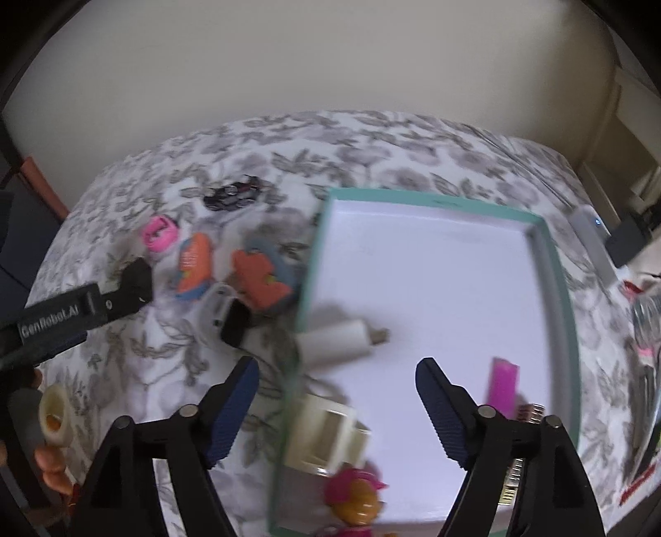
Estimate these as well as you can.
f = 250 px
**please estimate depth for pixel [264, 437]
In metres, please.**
0.166 metres

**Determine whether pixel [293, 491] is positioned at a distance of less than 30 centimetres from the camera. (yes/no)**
yes

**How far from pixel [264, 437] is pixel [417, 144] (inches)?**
15.2 inches

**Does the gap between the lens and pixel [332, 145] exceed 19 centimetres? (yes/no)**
yes

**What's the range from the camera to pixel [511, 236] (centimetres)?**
22.1 centimetres

